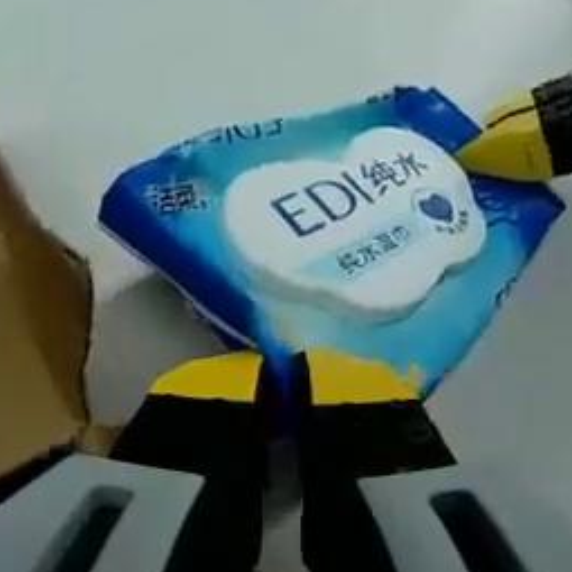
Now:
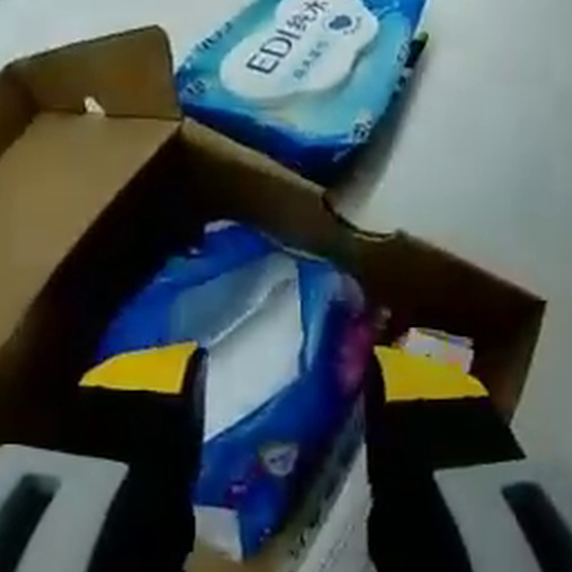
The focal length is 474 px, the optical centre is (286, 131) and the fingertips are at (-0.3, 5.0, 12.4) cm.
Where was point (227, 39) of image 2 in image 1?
[265, 145]
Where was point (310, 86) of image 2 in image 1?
[355, 293]
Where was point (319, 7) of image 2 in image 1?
[414, 169]
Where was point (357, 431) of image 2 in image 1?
out of view
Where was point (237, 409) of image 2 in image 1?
out of view
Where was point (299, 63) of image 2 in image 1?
[355, 245]
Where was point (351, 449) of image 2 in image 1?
out of view
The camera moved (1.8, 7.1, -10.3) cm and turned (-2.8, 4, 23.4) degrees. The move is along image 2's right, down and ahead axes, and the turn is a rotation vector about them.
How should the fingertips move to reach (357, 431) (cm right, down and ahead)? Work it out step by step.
In image 1: out of view, so can't triangulate
Estimated depth ≈ 15.6 cm
Right of the camera ≈ 2.8 cm
Down from the camera ≈ 11.6 cm
Offset = (right, down, depth) - fingertips = (2.8, 11.6, 15.6) - (-0.3, 5.0, 12.4) = (3.1, 6.6, 3.2) cm
Would the fingertips close on that exact spot? no
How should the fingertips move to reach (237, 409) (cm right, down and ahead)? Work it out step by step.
In image 1: out of view, so can't triangulate
Estimated depth ≈ 14.9 cm
Right of the camera ≈ -1.8 cm
Down from the camera ≈ 10.0 cm
Offset = (right, down, depth) - fingertips = (-1.8, 10.0, 14.9) - (-0.3, 5.0, 12.4) = (-1.5, 5.0, 2.5) cm
Would the fingertips close on that exact spot? no
